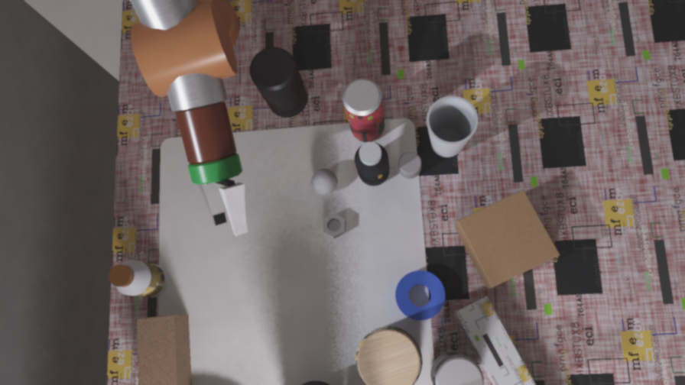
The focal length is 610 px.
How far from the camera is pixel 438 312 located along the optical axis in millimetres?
860

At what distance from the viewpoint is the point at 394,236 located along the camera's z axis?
0.908m

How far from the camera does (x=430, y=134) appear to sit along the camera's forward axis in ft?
2.764

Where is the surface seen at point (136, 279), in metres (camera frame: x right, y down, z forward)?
(-0.283, 0.120, 0.837)

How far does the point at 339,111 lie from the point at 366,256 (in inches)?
9.17

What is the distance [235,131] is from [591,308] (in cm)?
59.3

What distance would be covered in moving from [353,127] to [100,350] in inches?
39.45

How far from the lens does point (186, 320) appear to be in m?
0.903

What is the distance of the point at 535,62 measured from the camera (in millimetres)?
944

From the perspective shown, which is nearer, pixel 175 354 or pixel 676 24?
pixel 175 354

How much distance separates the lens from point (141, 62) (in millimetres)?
715

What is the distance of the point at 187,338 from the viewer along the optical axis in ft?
2.945

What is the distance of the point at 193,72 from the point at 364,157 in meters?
0.251

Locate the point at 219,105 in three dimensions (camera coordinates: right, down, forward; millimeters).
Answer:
(-153, -108, 756)

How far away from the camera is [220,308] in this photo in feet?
2.990

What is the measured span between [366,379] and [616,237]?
0.421 meters

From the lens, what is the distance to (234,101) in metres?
0.981

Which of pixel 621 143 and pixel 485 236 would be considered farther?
pixel 621 143

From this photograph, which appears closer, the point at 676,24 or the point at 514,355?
the point at 514,355

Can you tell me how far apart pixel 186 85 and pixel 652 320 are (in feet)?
2.299

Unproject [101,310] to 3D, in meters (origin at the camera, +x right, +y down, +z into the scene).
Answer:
(-0.603, 0.295, 1.525)
